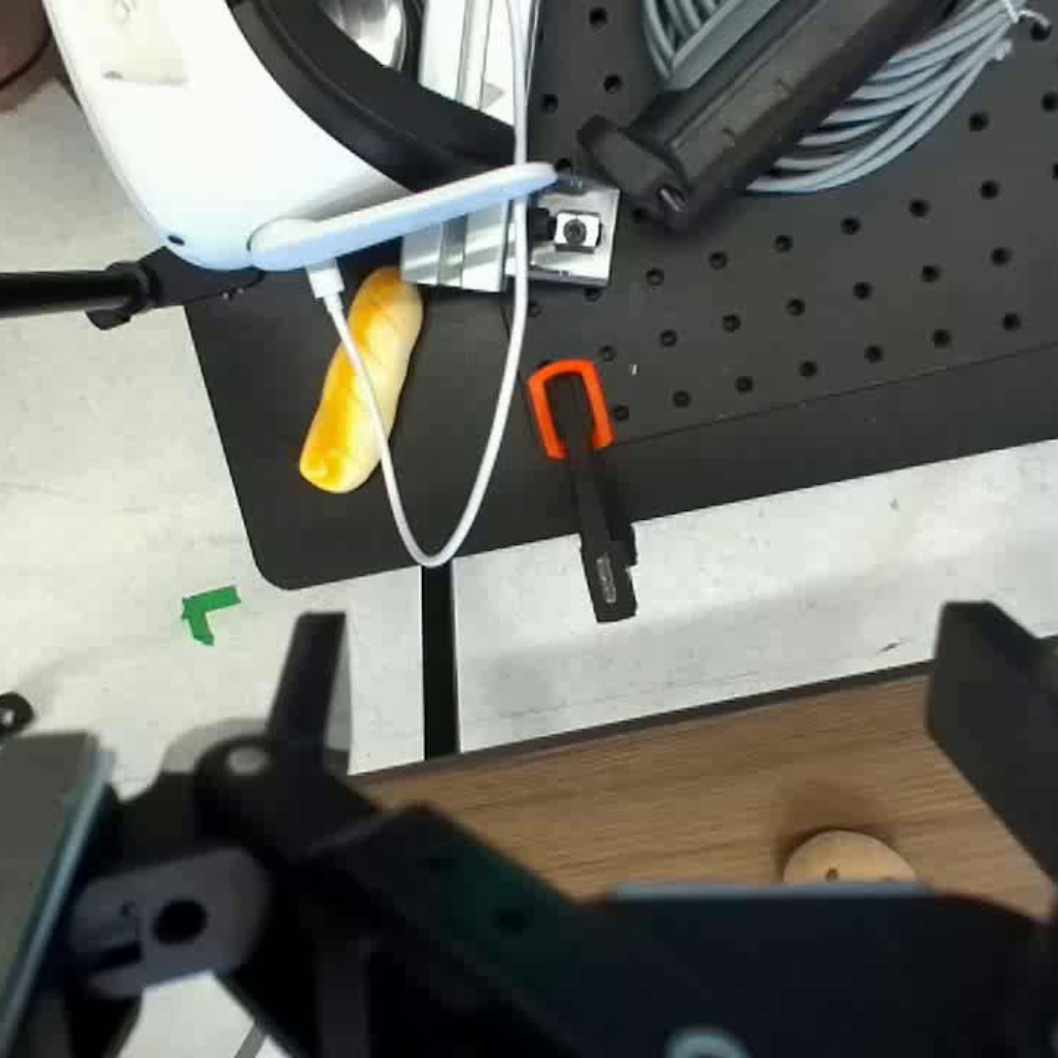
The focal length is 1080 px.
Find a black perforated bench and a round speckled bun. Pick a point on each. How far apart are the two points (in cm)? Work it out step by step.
Black perforated bench: pixel (848, 309), depth ≈ 44.0 cm
Round speckled bun: pixel (848, 857), depth ≈ 48.3 cm
Offset in the image plane ≈ 23.7 cm
Depth offset = 48.3 - 44.0 = 4.3 cm
Total distance = √(offset in the image plane² + depth offset²) = √(23.7² + 4.3²) = 24.1 cm
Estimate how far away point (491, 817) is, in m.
0.534
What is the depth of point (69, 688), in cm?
147.4
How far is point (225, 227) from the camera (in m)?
0.403
